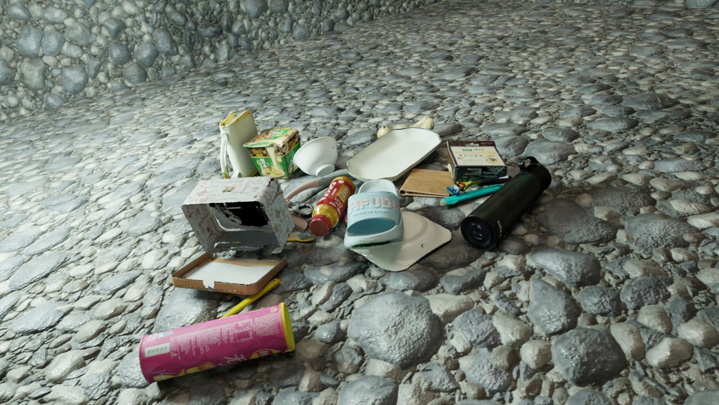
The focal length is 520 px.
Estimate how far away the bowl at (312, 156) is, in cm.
127.2
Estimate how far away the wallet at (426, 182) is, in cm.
114.6
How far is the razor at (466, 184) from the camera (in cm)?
108.3
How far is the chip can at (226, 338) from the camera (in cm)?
75.2
